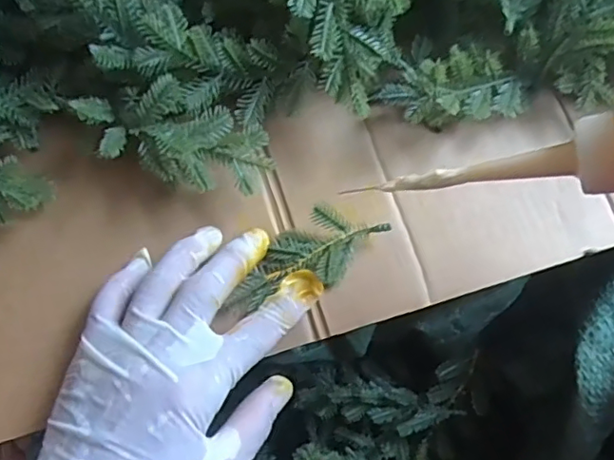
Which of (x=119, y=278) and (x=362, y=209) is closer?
(x=119, y=278)

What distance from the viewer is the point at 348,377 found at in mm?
460

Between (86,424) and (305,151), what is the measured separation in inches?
7.26

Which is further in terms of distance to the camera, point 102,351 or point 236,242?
point 236,242

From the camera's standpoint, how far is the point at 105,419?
24.8 centimetres

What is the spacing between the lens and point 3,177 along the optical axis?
0.307 metres

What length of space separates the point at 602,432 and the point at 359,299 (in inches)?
7.83

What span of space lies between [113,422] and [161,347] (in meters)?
0.037

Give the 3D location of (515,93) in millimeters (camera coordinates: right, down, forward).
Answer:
(122, -80, 336)

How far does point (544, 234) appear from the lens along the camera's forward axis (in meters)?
0.333

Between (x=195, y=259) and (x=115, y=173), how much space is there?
7.6 cm

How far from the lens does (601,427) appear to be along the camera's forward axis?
0.374m

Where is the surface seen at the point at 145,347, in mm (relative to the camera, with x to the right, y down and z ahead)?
(-73, 53, 261)

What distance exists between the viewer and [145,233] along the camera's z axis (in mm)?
316

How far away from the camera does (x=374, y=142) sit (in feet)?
1.128

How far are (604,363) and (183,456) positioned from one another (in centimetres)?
27.0

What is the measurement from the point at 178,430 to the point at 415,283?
5.80 inches

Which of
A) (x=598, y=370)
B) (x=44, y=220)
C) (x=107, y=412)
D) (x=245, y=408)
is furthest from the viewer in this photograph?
(x=598, y=370)

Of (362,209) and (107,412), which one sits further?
(362,209)

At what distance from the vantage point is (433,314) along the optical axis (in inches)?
16.79

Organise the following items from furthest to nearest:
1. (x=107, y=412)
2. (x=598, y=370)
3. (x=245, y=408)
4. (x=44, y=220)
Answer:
(x=598, y=370), (x=44, y=220), (x=245, y=408), (x=107, y=412)

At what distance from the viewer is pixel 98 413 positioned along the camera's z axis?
251mm

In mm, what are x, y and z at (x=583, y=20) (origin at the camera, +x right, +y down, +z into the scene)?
(155, -118, 323)
